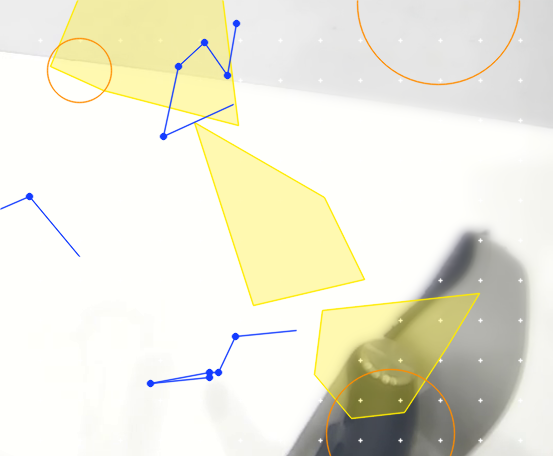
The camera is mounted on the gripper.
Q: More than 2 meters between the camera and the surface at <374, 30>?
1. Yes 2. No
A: 2.
